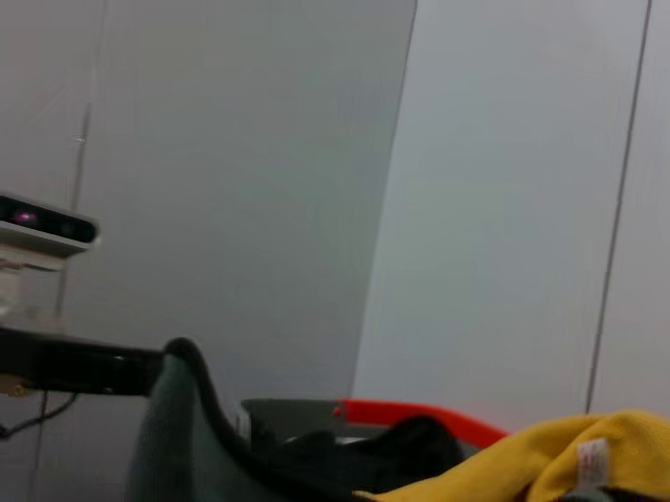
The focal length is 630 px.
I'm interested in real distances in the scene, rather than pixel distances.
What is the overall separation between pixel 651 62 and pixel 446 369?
37.9 centimetres

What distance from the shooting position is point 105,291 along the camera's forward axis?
724mm

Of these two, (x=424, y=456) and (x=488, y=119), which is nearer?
(x=424, y=456)

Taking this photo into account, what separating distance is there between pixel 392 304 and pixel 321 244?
124 millimetres

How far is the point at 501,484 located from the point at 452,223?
40.7 centimetres

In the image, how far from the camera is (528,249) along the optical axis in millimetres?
647

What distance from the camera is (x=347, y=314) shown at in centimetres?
87.9

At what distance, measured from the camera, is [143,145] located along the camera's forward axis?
0.737 m

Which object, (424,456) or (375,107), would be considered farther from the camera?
(375,107)

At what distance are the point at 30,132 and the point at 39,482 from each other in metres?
0.379

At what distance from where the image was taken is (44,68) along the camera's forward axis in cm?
68.2

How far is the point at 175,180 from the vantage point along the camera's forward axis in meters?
0.757

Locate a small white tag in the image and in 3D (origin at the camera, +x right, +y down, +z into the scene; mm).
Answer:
(594, 460), at (156, 129, 398)

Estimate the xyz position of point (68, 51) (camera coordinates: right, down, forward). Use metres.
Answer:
(-0.296, -0.218, 0.692)

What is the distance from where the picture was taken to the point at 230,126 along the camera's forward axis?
0.781 m

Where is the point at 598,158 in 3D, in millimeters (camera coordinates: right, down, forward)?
(236, -87, 590)

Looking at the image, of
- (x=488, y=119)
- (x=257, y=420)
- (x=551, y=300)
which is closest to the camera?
(x=257, y=420)

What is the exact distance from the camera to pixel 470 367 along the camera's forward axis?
2.299ft
